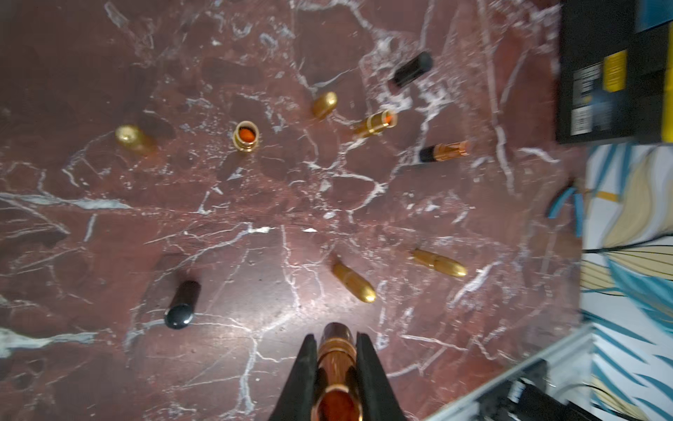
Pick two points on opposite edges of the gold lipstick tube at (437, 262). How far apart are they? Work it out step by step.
Physical size: about 7.2 cm
Edge pixels: (412, 253), (466, 273)
Size in pixels = sqrt((466 - 412)^2 + (273 - 253)^2) = 58 px
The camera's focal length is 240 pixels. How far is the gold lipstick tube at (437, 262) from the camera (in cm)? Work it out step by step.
Distance = focal length * physical size / size in pixels = 240 * 7.2 / 58 = 29.8 cm
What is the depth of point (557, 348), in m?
0.506
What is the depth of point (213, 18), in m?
0.213
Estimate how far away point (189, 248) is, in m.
0.219
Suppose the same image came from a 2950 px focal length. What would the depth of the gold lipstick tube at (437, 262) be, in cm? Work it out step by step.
Distance = focal length * physical size / size in pixels = 2950 * 7.2 / 58 = 366.2 cm
